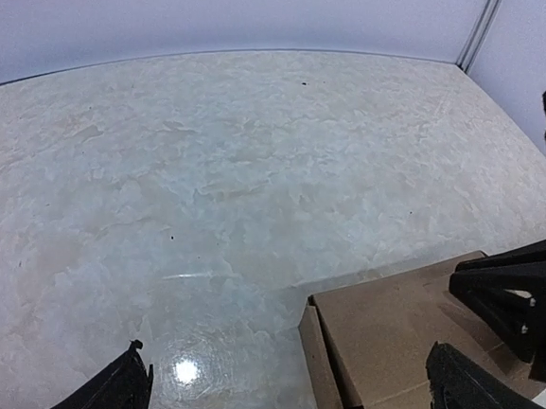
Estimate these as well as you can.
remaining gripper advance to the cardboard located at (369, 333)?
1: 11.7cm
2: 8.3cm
2
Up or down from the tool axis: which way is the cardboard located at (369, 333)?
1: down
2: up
1
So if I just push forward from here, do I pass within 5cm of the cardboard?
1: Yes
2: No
2
